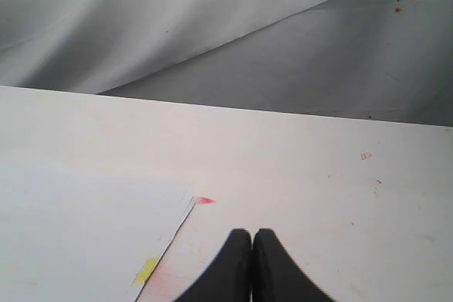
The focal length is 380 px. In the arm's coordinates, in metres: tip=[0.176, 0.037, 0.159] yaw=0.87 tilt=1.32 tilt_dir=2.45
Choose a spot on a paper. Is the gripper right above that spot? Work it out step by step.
Paper: pixel (78, 247)
Spot straight below the gripper: below the picture
Offset right in the picture ≈ -0.167 m
Offset up in the picture ≈ 0.194 m
Picture right, in the arm's axes = (cos(yaw), sin(yaw)) = (cos(0.87), sin(0.87)) = (0.645, 0.764)
Picture up, in the arm's axes = (-sin(yaw), cos(yaw)) = (-0.764, 0.645)
Move = offset right · picture right + offset up · picture up = -0.167 · (0.645, 0.764) + 0.194 · (-0.764, 0.645) = (-0.256, -0.002) m
New position = tip + move = (0.176, 0.037) + (-0.256, -0.002) = (-0.080, 0.035) m
Distance to move = √((-0.256)² + (-0.002)²) = 0.256 m
Lined up (within 0.02 m)? 0.256 ≥ 0.02, so no
